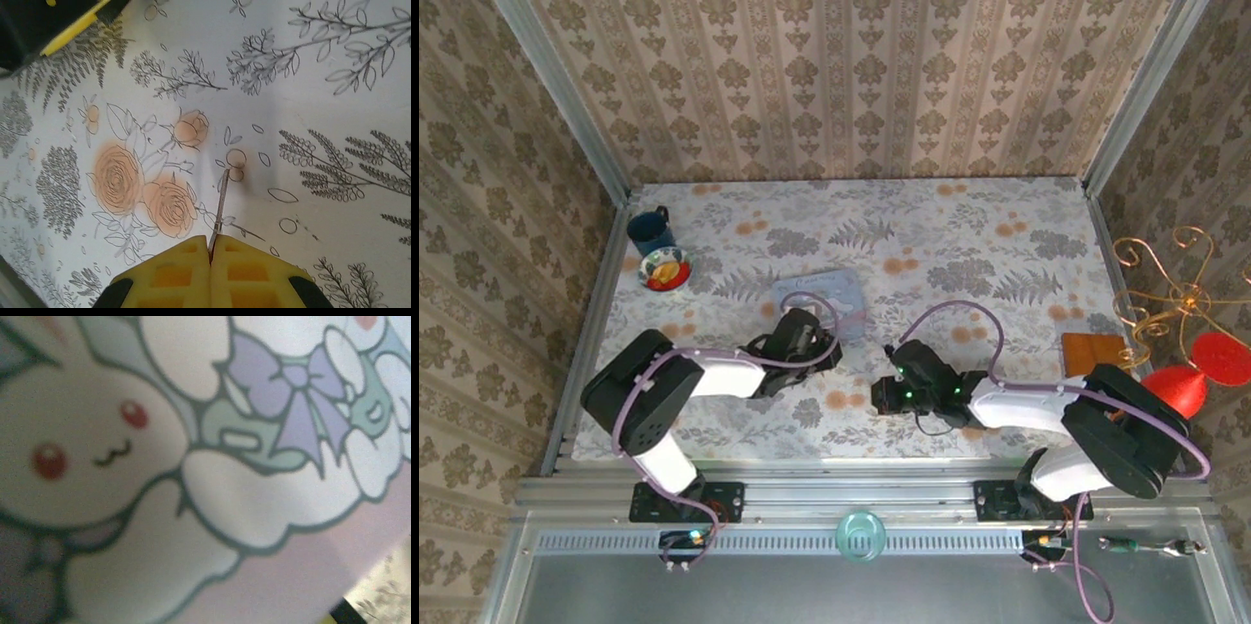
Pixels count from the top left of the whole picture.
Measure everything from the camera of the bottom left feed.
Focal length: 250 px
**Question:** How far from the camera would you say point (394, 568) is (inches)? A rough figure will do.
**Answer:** Around 7in

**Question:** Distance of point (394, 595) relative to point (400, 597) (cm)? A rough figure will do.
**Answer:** Around 1cm

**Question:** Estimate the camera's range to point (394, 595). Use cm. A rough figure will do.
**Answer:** Around 18cm

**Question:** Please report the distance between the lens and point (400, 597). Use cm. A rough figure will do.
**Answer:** Around 19cm

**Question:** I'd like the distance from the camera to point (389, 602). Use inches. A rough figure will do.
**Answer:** Around 7in

